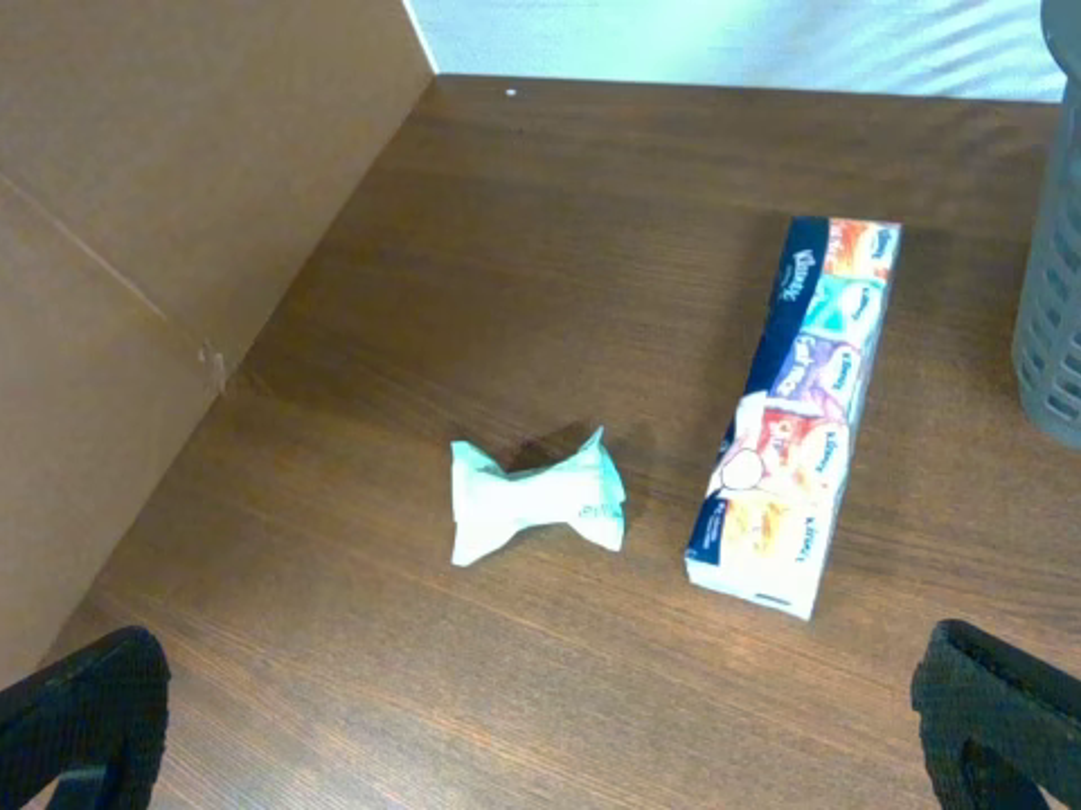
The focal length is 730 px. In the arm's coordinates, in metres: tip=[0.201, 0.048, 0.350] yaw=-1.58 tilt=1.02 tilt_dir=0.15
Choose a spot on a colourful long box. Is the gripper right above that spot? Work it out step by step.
Colourful long box: pixel (755, 559)
Going straight down, the gripper lands at: (729, 804)
Error right in the picture ≈ 0.030 m
Error up in the picture ≈ 0.118 m
Picture right, in the arm's axes = (cos(yaw), sin(yaw)) = (cos(-1.58), sin(-1.58)) = (-0.009, -1.000)
Picture up, in the arm's axes = (-sin(yaw), cos(yaw)) = (1.000, -0.009)
Move = error right × picture right + error up × picture up = 0.030 × (-0.009, -1.000) + 0.118 × (1.000, -0.009) = (0.118, -0.031) m
Target = tip + move = (0.201, 0.048) + (0.118, -0.031) = (0.319, 0.017) m
Length of the move = √(0.118² + (-0.031)²) = 0.122 m
Lined up (within 0.02 m)? 0.122 ≥ 0.02, so no
